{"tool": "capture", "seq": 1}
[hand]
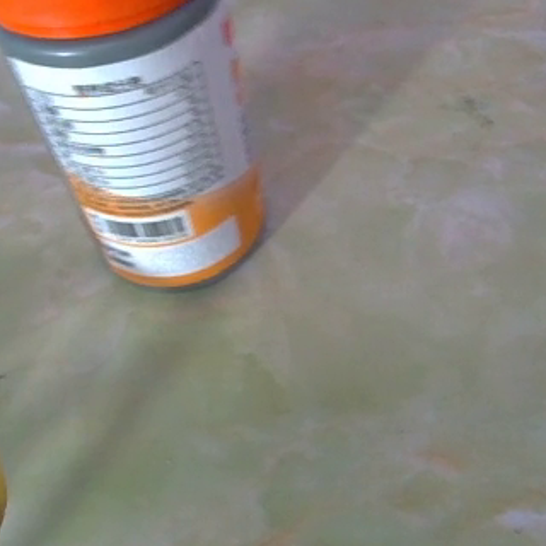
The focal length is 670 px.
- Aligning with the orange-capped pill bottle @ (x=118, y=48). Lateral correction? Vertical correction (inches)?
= 2 left, 2 up
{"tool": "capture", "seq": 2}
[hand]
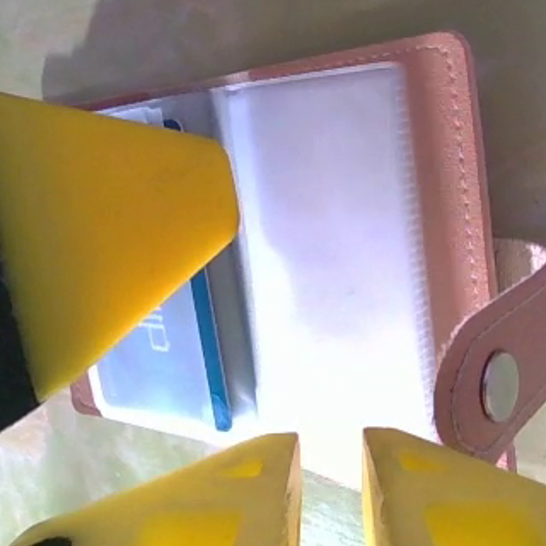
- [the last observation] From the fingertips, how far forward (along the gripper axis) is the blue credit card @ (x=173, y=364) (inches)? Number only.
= 3
